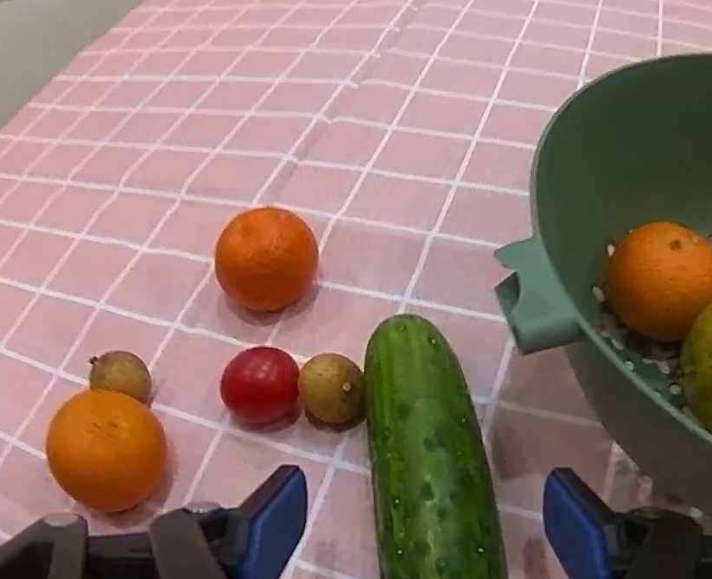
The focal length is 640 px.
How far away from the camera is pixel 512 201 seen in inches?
11.48

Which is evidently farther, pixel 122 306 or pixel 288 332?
pixel 122 306

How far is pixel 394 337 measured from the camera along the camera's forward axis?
0.692 ft

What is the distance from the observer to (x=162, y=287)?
29.0 centimetres

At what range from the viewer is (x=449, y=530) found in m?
0.160

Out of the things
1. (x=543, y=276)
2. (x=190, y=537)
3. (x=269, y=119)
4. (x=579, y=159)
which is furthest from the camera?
(x=269, y=119)

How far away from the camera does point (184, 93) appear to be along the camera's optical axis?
1.352 feet

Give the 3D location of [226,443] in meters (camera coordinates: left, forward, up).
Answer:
(0.048, 0.231, -0.056)

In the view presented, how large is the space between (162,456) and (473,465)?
0.109 meters

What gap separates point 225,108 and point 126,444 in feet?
0.807

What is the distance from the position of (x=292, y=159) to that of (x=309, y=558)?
0.210m

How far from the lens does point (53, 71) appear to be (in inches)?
20.29

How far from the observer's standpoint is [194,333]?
26.9 cm

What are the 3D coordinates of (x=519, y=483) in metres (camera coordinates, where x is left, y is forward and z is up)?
(-0.054, 0.203, -0.064)

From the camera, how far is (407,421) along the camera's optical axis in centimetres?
18.6

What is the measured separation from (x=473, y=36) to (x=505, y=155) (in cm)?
13.3

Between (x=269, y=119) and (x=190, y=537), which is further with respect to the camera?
(x=269, y=119)

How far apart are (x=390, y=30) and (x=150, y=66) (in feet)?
0.591

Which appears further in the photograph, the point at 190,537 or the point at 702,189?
the point at 702,189

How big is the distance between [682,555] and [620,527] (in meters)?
0.016

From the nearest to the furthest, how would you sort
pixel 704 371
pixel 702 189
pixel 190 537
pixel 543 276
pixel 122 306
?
pixel 190 537, pixel 543 276, pixel 704 371, pixel 702 189, pixel 122 306

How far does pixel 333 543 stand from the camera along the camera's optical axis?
0.200m

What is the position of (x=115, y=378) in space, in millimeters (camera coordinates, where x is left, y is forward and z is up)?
(92, 232, -32)
